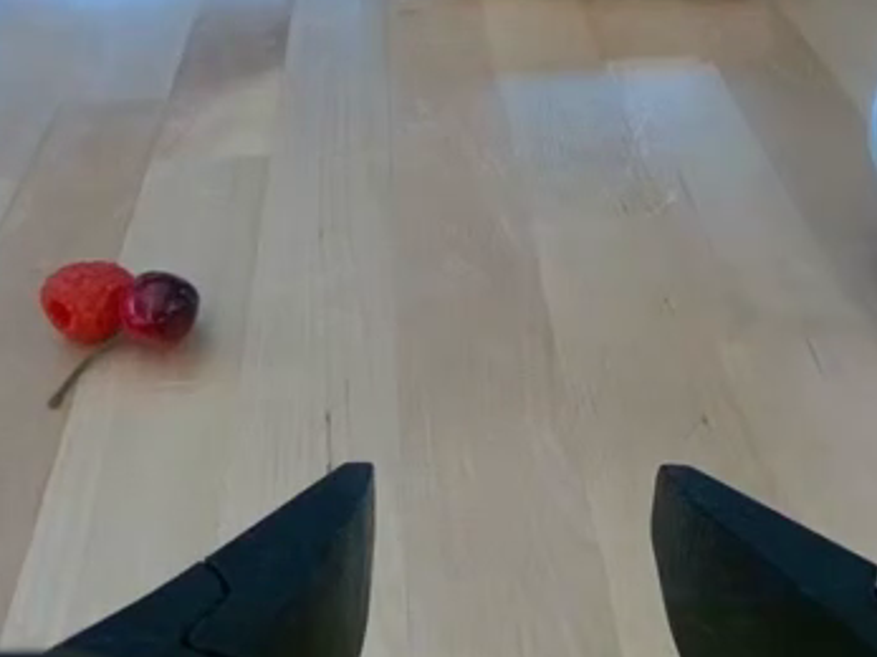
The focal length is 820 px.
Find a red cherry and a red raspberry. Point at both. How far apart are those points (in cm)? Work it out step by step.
Red cherry: at (160, 301), depth ≈ 23.6 cm
Red raspberry: at (87, 286), depth ≈ 23.9 cm
Difference across the image ≈ 2.3 cm
Depth difference = 23.9 - 23.6 = 0.3 cm
Distance = sqrt(difference across the image^2 + depth difference^2) = sqrt(2.3^2 + 0.3^2) = 2.3 cm
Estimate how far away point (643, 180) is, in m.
0.296
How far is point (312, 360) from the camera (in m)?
0.240
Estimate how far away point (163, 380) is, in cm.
23.6
